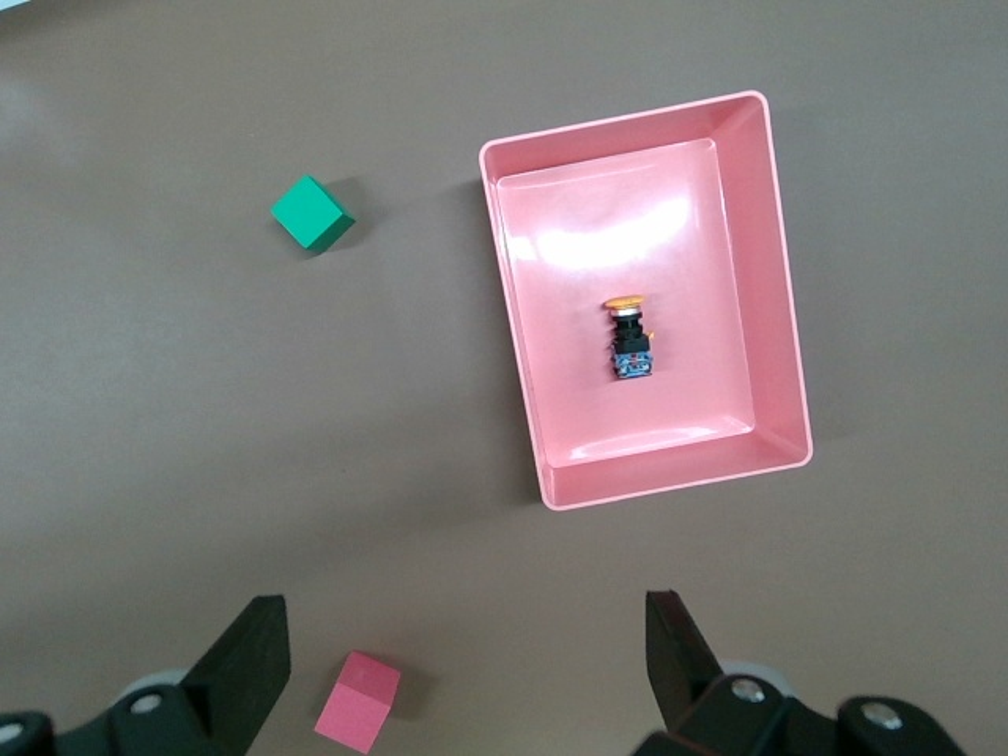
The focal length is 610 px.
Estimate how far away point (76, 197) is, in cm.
60.3
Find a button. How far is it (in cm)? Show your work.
Pixel: (630, 337)
Edges: (623, 298), (634, 376)
Size in pixels = √((634 - 623)² + (376 - 298)²) = 79 px
Physical size ≈ 7.7 cm
Distance from the camera = focal length · physical size / size in pixels = 610 · 7.7 / 79 = 59.5 cm
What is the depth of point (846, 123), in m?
0.587
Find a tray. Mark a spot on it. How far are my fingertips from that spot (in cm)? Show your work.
Where the fingertips would meet: pixel (467, 602), depth ≈ 16.4 cm
Tray: pixel (520, 348), depth ≈ 54.0 cm
Forward = object depth - fingertip depth = 54.0 - 16.4 = 37.6 cm
Right of the fingertips ≈ 2.2 cm
Down from the fingertips ≈ -8.8 cm
Straight-line distance = √(forward² + right² + down²) = √(37.6² + 2.2² + (-8.8)²) = 38.7 cm
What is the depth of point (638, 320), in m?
0.617
